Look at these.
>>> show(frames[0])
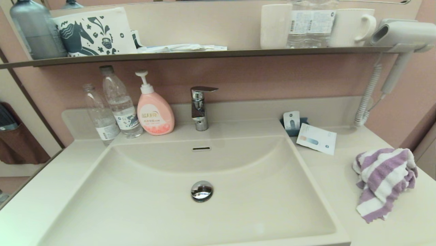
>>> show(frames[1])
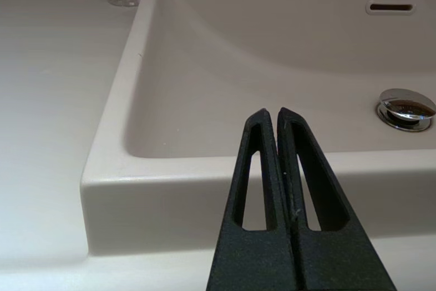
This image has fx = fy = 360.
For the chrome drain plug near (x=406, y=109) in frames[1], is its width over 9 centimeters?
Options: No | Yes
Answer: No
